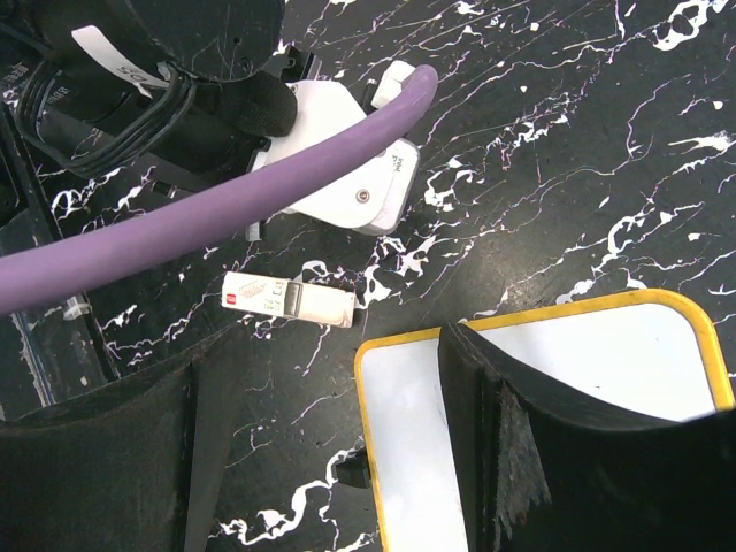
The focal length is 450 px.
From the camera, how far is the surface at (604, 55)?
roughly 12.6in

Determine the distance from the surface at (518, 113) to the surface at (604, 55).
roughly 2.8in

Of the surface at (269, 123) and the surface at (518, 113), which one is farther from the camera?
the surface at (518, 113)

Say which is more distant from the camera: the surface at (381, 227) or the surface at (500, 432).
the surface at (381, 227)

